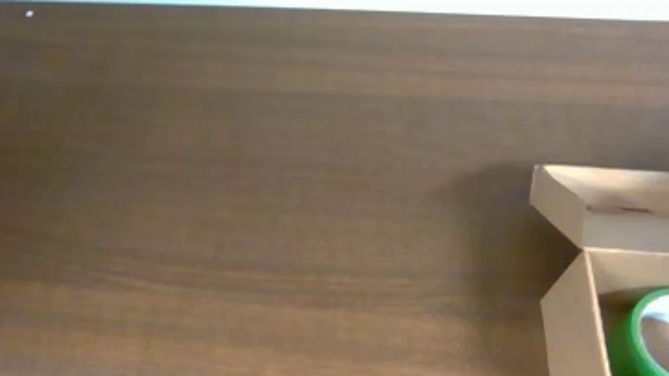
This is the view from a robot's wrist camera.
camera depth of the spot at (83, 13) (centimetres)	79.3
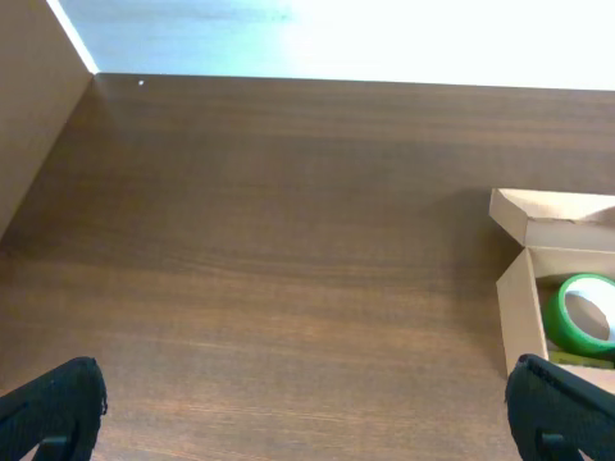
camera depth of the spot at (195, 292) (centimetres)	57.6
